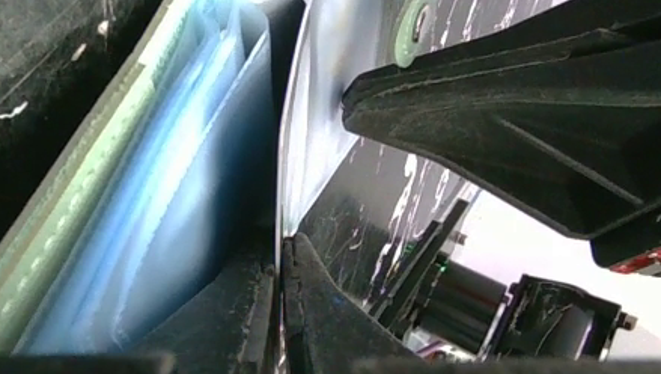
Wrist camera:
### I'd like the distance from the camera to the spot at pixel (73, 147). Report lengths in centimeters.
8.6 cm.

### Determine whether the spot at pixel (106, 337) is located at a distance greater than 4 cm from the camera.
Yes.

### camera to the spot at pixel (583, 165) distance pls
Report lengths in centimeters.
17.3 cm.

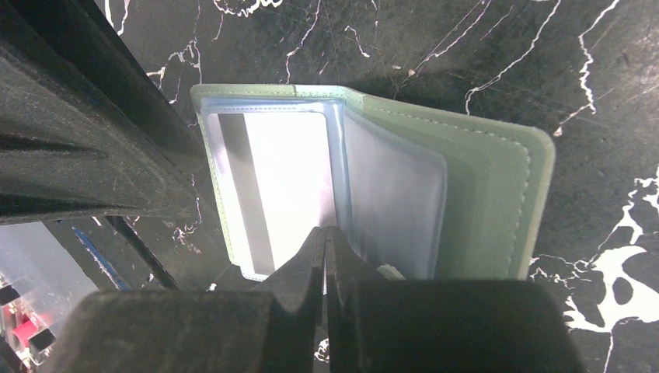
### I'd like the distance from the camera to the spot at pixel (319, 182). Report lengths in centimeters.
14.2 cm.

### Determine whether the spot at pixel (220, 202) is located at a distance greater than 10 cm from the camera.
Yes.

### camera to the spot at pixel (312, 25) distance pls
Report lengths in centimeters.
12.3 cm.

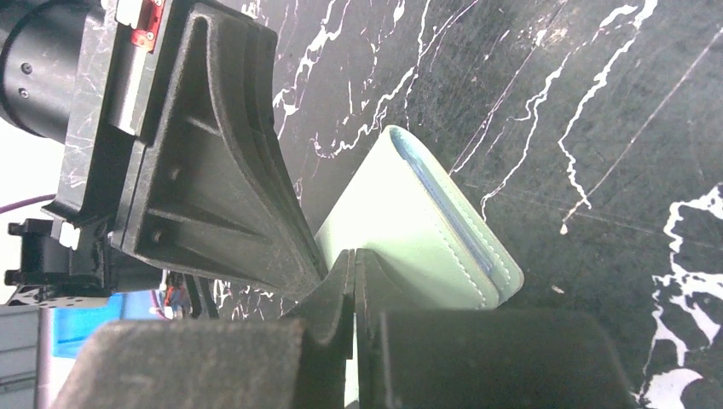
### I'd like the distance from the camera to the spot at pixel (372, 227). Report lengths in centimeters.
15.2 cm.

### Determine whether the spot at pixel (184, 382) is located at a distance greater than 1.4 cm from the camera.
Yes.

### camera to the spot at pixel (617, 187) distance pls
Report lengths in centimeters.
9.6 cm.

